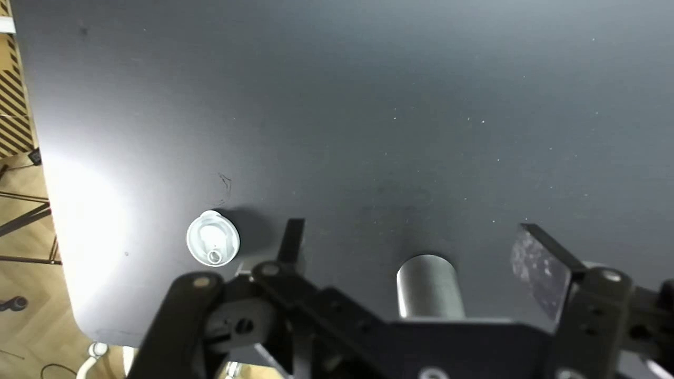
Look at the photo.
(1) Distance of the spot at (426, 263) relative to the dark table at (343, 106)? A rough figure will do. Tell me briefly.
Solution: Straight line: 27 cm.
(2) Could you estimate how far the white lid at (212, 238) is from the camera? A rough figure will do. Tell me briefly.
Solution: 63 cm, roughly.
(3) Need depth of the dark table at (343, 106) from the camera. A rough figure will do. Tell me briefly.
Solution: About 55 cm from the camera.
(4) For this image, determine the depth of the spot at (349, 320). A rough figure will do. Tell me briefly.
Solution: Around 9 cm.
